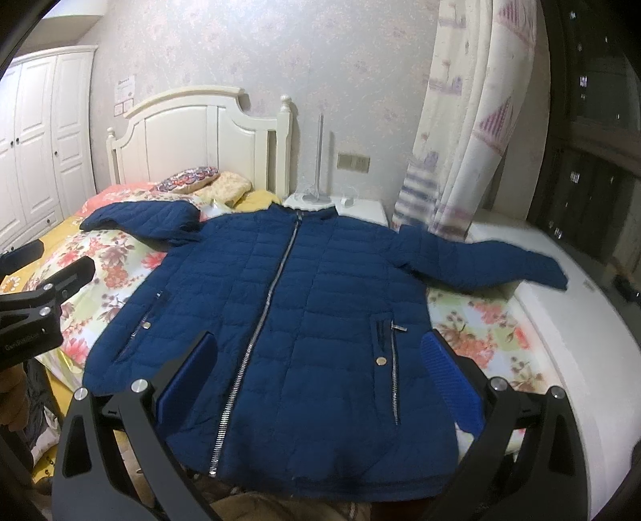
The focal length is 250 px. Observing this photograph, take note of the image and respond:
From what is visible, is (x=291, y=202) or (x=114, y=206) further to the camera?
(x=291, y=202)

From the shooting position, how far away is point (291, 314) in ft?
1.19

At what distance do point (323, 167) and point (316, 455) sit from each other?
1357mm

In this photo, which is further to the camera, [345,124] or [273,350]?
[345,124]

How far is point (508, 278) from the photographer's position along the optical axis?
1.326 ft

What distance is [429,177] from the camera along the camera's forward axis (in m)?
0.95

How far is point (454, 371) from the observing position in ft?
0.25

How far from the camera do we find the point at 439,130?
33.43 inches

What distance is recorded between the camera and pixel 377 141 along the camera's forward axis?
1210 mm

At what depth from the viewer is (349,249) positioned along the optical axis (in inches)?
21.09

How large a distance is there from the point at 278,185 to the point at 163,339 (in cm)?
121.6

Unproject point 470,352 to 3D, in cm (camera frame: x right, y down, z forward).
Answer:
(23.7, 14.0, 32.1)

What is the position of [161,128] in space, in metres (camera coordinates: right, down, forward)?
(-1.073, -0.912, 1.237)

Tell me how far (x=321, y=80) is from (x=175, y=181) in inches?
37.10

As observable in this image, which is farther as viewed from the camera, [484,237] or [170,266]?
[484,237]

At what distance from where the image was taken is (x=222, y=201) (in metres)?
1.09

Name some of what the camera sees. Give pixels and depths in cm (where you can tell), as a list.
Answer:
- white headboard [200,136]: 126.3 cm
- white nightstand [350,211]
- curtain [461,140]: 56.3 cm
- white wardrobe [36,140]
- white ledge [561,305]

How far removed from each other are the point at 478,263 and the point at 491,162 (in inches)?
11.71
